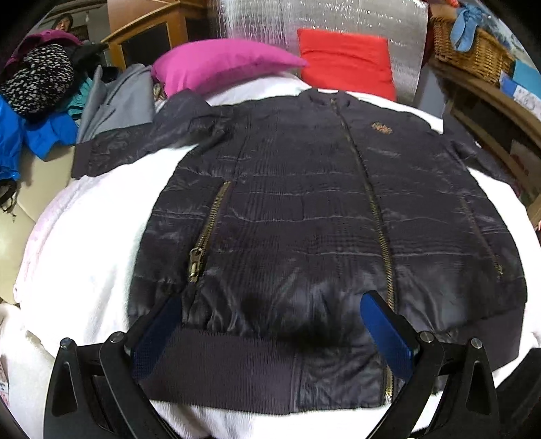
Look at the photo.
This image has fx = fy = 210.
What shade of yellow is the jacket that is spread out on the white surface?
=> The jacket isn't yellow; it is a very dark, blackish color.
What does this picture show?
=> A dark zip jacket lies spread out on a white surface, with dark gripper fingers at the bottom edge and colorful cushions and clothes around the far side.
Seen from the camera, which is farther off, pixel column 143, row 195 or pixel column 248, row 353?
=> pixel column 143, row 195
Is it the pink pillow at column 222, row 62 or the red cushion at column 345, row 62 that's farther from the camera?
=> the red cushion
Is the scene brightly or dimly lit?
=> The scene is brightly lit.
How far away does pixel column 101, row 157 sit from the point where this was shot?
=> 0.370 m
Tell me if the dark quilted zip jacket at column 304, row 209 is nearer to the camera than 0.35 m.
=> yep
